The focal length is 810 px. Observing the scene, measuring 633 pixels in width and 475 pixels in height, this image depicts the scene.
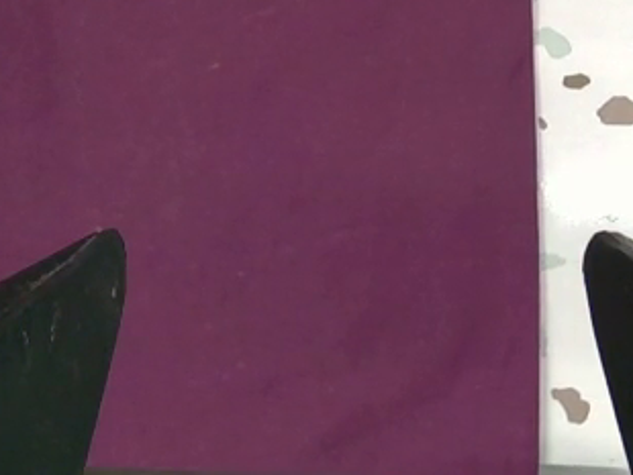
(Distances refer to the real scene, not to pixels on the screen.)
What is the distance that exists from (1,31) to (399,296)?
0.682 feet

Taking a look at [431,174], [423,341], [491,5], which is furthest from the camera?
[423,341]

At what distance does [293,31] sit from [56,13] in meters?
0.10

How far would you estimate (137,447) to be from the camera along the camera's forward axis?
39.8 centimetres

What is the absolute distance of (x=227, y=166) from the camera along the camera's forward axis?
34.6cm

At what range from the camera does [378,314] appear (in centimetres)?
35.2

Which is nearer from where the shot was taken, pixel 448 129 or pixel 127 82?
pixel 448 129

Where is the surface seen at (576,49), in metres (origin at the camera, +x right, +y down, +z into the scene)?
(0.102, -0.073, 0.303)

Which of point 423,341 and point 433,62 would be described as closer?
point 433,62

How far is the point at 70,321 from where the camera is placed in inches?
4.97

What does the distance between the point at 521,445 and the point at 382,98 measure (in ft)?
0.54

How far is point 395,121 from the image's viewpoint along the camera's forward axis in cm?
32.5

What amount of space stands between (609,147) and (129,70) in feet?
0.66

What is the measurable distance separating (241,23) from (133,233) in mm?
107

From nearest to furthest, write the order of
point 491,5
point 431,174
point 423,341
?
point 491,5, point 431,174, point 423,341

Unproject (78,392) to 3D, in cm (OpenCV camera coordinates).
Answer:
(-3.7, 2.4, 13.1)

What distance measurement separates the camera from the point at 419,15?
1.018ft

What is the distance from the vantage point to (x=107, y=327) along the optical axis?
0.14 m

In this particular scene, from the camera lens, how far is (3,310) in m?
0.11

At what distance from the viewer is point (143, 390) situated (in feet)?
1.27

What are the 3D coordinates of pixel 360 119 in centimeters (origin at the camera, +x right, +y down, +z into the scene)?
(1.8, -4.9, 32.8)

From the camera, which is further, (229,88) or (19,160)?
(19,160)

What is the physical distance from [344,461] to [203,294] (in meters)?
0.10
